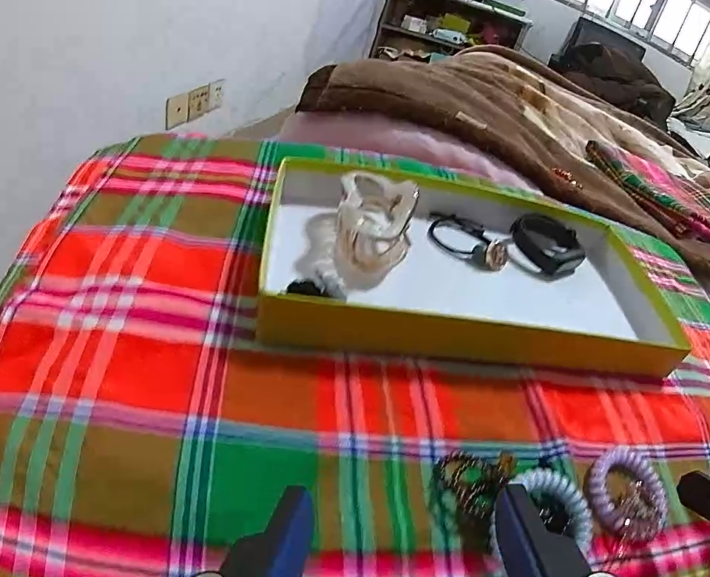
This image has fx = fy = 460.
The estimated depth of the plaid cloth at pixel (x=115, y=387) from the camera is 18.0 centimetres.
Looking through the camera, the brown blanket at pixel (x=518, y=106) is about 72.7 centimetres away.
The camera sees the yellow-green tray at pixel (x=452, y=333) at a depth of 22.0 centimetres.
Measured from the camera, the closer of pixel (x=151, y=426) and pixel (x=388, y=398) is pixel (x=151, y=426).
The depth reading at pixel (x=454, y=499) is 17.3 centimetres.
